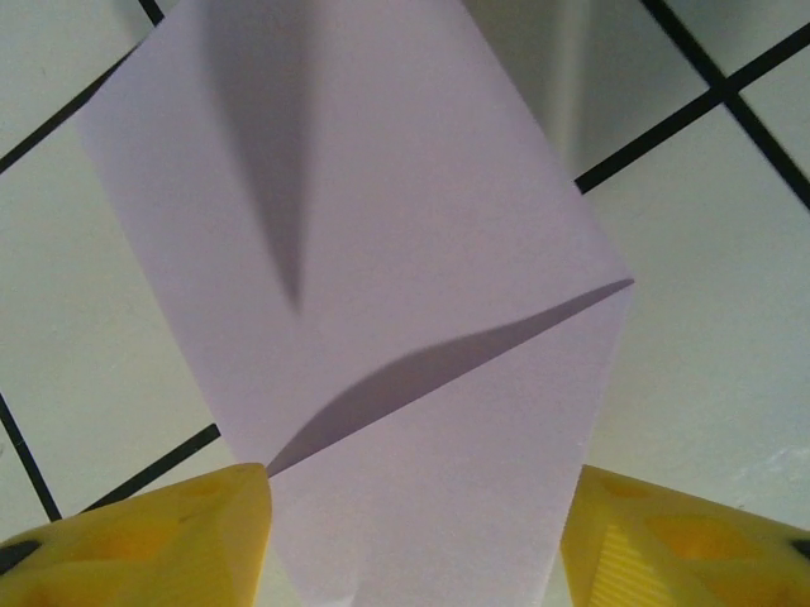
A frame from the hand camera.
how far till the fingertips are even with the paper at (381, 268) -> That'd be 4.1 centimetres.
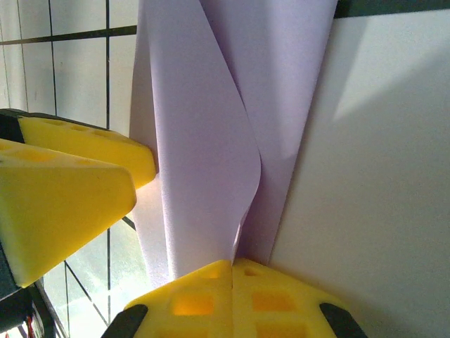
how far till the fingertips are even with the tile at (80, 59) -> That'd be 12.3 centimetres.
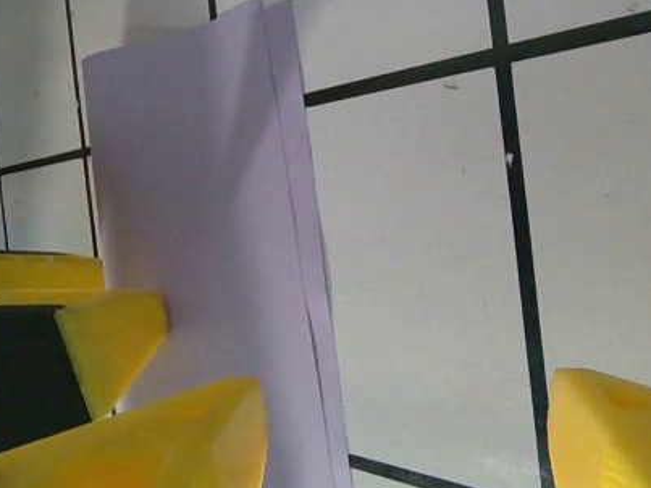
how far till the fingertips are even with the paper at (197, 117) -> That'd be 12.8 centimetres.
